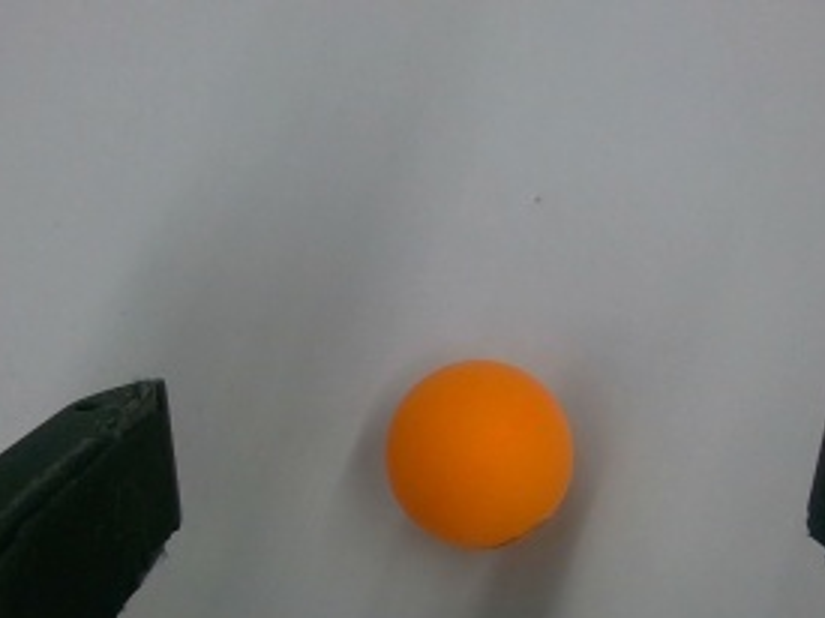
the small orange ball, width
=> 4.2 centimetres
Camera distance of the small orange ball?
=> 13.5 centimetres
